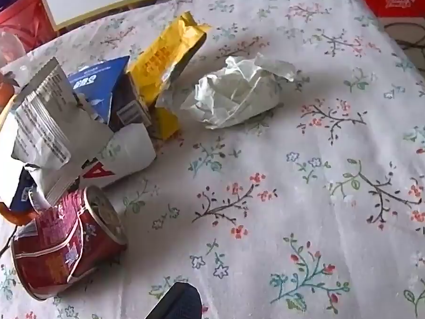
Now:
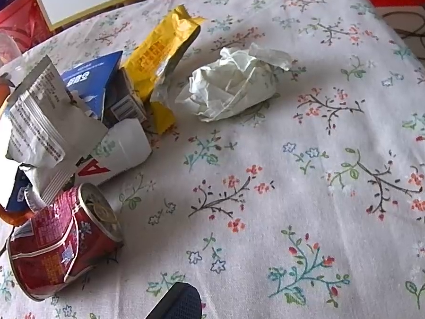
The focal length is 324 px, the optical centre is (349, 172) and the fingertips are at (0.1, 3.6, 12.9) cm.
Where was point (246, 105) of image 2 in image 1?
[250, 114]
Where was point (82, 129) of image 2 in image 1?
[88, 132]
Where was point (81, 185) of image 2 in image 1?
[86, 188]
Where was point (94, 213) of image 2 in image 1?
[99, 216]
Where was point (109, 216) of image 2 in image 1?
[113, 218]
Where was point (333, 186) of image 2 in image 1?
[334, 196]
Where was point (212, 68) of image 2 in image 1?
[218, 76]
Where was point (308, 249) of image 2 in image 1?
[309, 256]
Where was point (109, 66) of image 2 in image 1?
[116, 71]
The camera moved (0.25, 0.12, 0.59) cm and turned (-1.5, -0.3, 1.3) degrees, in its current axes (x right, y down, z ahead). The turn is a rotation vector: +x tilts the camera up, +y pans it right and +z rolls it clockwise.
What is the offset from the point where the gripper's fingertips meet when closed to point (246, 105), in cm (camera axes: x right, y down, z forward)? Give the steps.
In image 1: (250, 114)
Lens distortion: small
Without the rotation = (250, 114) rotated by (1.5, 0.3, -1.3) degrees = (250, 108)
Parallax in x = 250 - 246 = 4 px, too small to triangulate
Estimated depth ~ 25.6 cm
Right of the camera ~ -8.6 cm
Down from the camera ~ -5.6 cm
From the fingertips = (right, down, depth) - fingertips = (-8.6, -5.6, 25.6) - (0.1, 3.6, 12.9) = (-8.7, -9.2, 12.7) cm
Between the fingers? no
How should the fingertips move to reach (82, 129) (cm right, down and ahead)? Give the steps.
In image 1: (88, 132)
Lens distortion: too large to triangulate
Estimated depth ~ 19.3 cm
Right of the camera ~ -21.5 cm
Down from the camera ~ -3.4 cm
From the fingertips = (right, down, depth) - fingertips = (-21.5, -3.4, 19.3) - (0.1, 3.6, 12.9) = (-21.6, -7.0, 6.4) cm
Between the fingers? no
